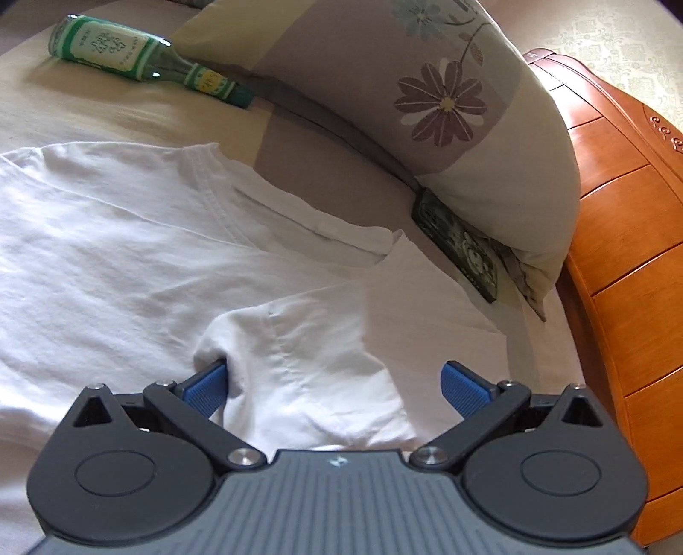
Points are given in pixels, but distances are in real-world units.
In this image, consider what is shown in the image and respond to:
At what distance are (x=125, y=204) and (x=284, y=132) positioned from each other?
179 millimetres

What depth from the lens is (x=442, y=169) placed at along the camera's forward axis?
34.4 cm

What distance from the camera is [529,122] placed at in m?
0.32

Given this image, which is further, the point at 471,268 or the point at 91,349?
the point at 471,268

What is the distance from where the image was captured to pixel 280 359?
167 millimetres

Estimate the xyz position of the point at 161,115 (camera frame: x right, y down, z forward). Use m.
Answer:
(-0.146, -0.143, 0.206)

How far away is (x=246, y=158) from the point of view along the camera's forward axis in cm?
23.4

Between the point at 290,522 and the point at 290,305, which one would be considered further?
the point at 290,305

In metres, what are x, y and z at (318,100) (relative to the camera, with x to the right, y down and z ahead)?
(-0.021, -0.204, 0.303)

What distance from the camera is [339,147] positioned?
328 mm

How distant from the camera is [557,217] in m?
0.39

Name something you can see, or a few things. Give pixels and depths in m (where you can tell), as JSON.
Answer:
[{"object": "short sleeve", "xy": [307, 363], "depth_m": 0.174}, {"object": "green glass bottle", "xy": [141, 56]}, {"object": "orange wooden headboard", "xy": [619, 239]}]

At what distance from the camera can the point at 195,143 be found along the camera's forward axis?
211 mm

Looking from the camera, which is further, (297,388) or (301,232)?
(301,232)

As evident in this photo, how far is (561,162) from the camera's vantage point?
36.4 cm

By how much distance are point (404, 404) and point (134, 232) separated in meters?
0.20

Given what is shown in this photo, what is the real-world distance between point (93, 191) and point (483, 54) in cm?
40.8

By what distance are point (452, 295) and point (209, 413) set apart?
0.842 ft
